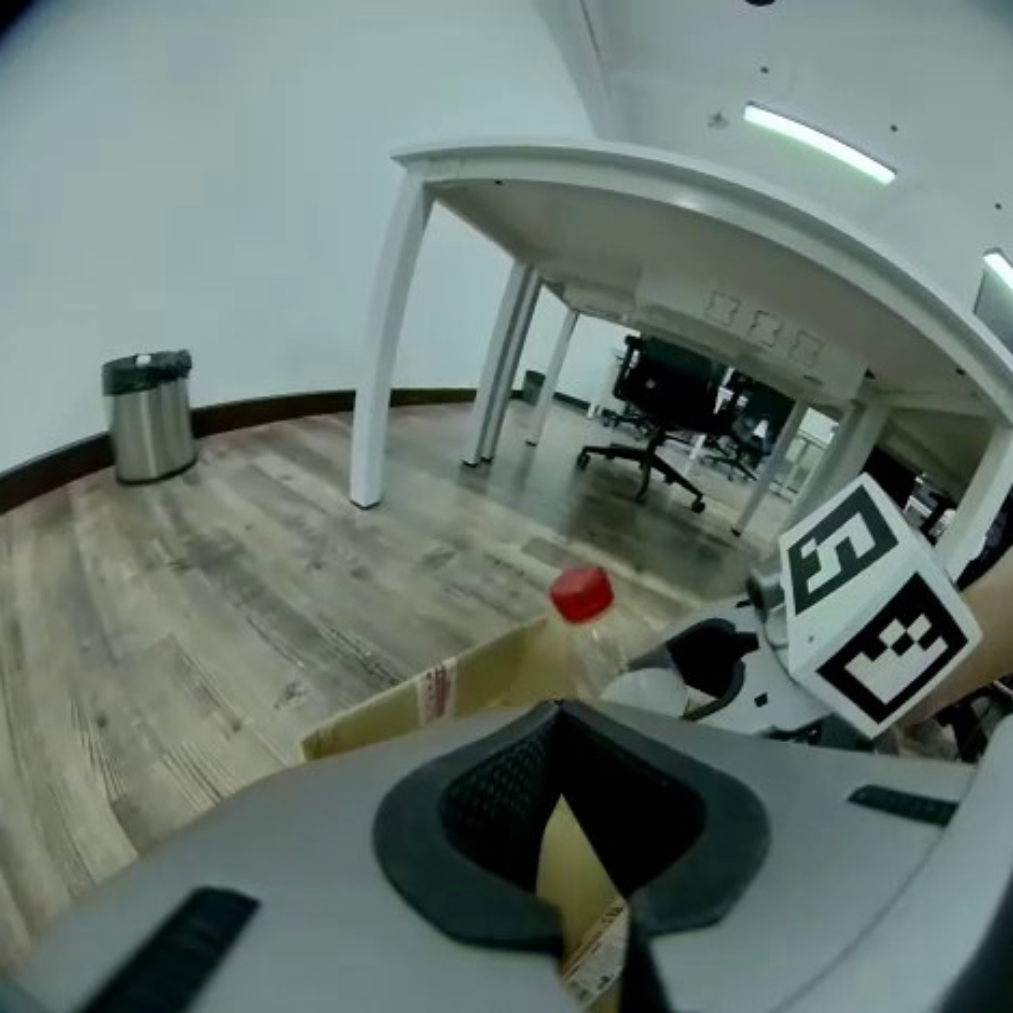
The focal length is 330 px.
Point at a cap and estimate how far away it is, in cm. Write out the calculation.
Position in the image: (580, 593)
Edges: (550, 595), (613, 595)
Size in pixels = 613 - 550 = 63 px
Physical size ≈ 3.1 cm
Distance from the camera = focal length · physical size / size in pixels = 330 · 3.1 / 63 = 16.2 cm
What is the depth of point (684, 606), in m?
0.788
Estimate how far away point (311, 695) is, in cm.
33.6
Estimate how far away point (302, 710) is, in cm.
31.5
